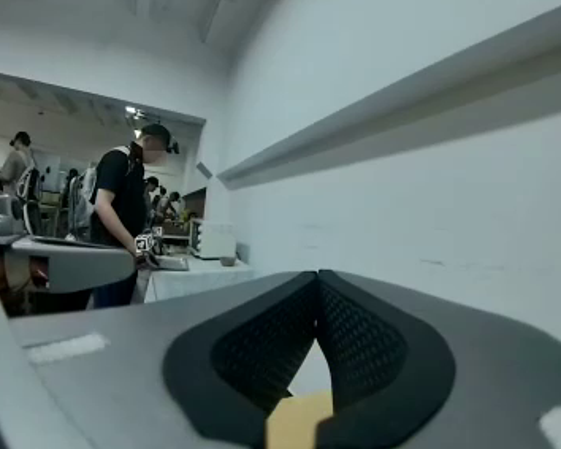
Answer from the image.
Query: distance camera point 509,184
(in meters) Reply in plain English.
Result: Its depth is about 0.40 m.
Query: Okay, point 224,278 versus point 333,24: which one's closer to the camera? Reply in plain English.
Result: Point 333,24 sits closer.
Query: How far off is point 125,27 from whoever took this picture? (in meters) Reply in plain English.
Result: 1.91 m from the camera.
